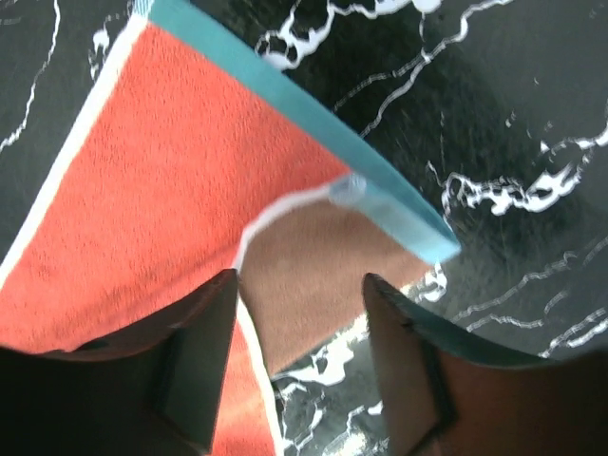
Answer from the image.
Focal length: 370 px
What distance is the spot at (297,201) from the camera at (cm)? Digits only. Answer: 16.7
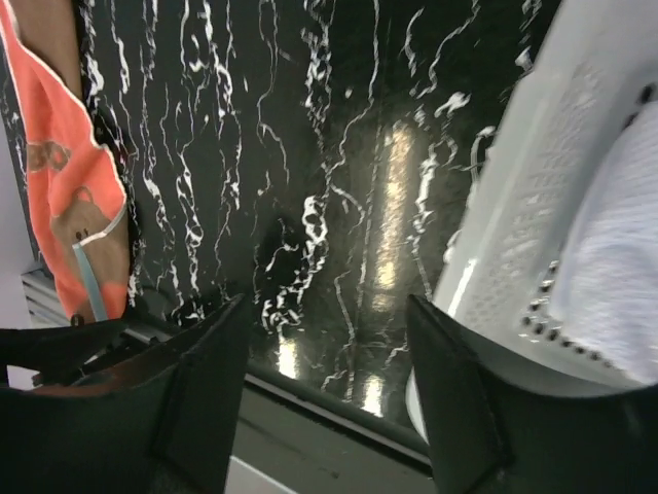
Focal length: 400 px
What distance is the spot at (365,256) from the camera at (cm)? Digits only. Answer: 34.4
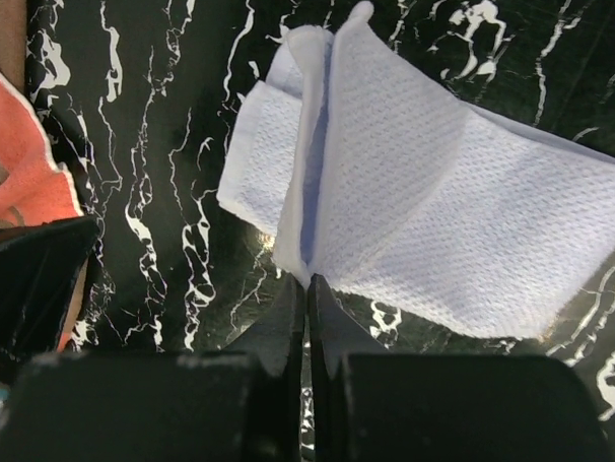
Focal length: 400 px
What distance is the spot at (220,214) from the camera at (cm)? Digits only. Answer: 31.5
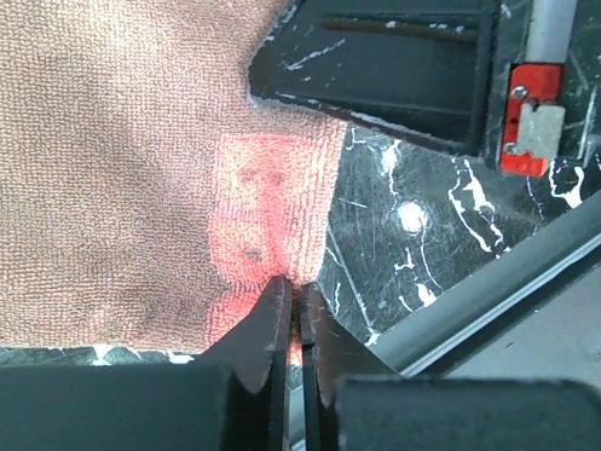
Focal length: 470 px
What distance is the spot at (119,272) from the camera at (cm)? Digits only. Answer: 15.9
